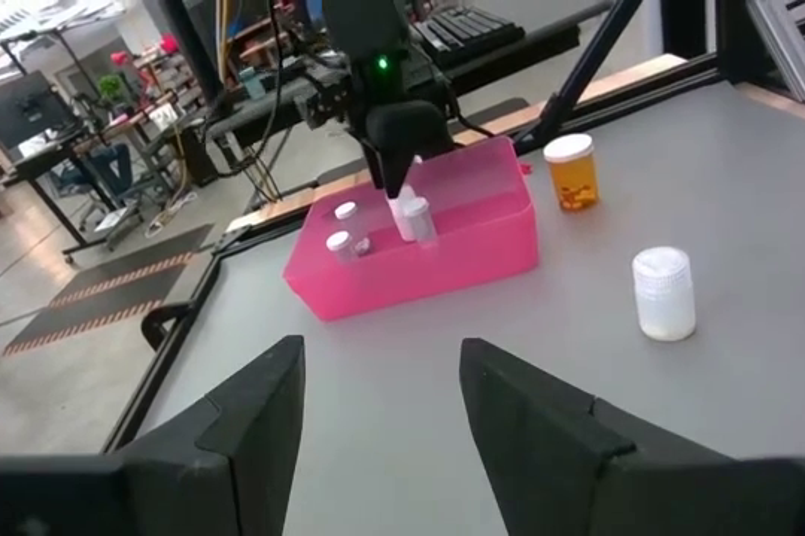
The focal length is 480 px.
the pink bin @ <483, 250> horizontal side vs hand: Right
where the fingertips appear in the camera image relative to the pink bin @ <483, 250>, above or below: Below
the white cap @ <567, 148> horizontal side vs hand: Right
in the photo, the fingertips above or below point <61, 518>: Above
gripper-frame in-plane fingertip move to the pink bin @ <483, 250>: Right 0.118 metres, then down 0.075 metres
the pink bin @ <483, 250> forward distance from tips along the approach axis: 0.322 metres
